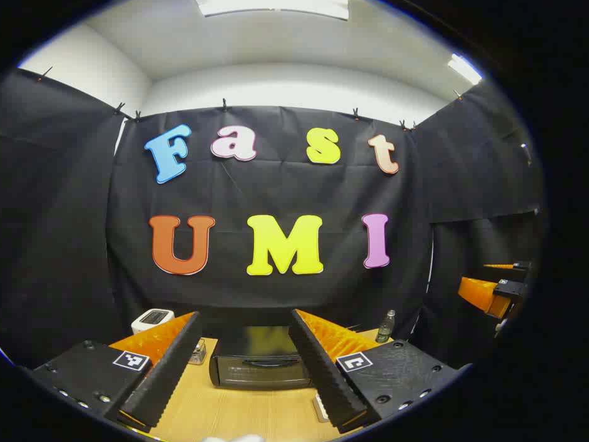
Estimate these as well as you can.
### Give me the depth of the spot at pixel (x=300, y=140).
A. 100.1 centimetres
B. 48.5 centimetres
A.

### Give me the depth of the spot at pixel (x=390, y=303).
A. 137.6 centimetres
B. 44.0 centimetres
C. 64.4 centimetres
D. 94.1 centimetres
D.

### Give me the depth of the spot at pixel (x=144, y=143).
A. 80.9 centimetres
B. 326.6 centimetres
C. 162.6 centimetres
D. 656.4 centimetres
A.

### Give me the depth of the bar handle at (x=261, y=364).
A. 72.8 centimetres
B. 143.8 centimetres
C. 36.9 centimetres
C.

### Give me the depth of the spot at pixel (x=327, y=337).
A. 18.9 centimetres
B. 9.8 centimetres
B.

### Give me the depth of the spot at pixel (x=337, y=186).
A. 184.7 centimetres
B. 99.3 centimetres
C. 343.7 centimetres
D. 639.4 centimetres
B.

